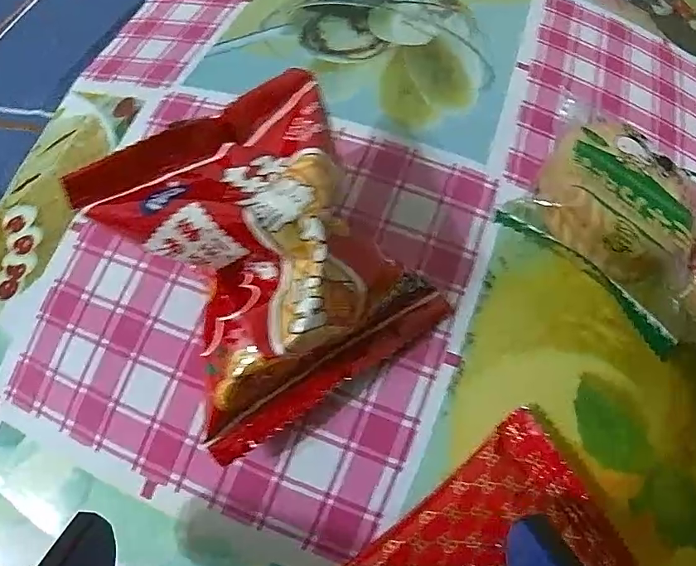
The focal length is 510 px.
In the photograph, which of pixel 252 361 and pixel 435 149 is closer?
pixel 252 361

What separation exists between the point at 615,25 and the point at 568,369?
168 millimetres

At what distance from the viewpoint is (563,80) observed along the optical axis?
17.6cm

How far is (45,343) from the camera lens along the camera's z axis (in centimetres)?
13.7

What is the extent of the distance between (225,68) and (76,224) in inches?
3.11

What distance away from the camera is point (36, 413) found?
128 mm

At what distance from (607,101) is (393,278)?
0.126 m

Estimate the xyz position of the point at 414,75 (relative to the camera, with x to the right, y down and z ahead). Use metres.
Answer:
(0.025, -0.076, 0.174)

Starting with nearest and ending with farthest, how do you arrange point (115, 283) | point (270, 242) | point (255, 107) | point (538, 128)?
point (270, 242) → point (255, 107) → point (115, 283) → point (538, 128)

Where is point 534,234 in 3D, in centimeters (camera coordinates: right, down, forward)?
(5.0, -1.4, 13.0)

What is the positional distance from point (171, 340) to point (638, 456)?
13.9cm

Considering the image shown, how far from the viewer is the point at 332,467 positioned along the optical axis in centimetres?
12.3

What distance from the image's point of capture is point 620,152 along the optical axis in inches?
5.45

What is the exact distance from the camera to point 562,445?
0.412 feet

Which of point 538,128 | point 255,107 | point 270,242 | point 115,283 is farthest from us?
point 538,128

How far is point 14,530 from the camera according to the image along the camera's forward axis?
4.50 inches

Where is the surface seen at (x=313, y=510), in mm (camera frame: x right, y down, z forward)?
(-8, 57, 119)

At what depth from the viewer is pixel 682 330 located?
129 mm

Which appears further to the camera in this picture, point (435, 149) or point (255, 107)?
point (435, 149)

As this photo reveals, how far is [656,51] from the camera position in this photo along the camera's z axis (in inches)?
7.32

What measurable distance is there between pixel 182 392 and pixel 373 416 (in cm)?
5.2

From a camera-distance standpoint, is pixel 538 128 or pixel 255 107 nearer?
pixel 255 107

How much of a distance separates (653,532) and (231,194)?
0.144 m
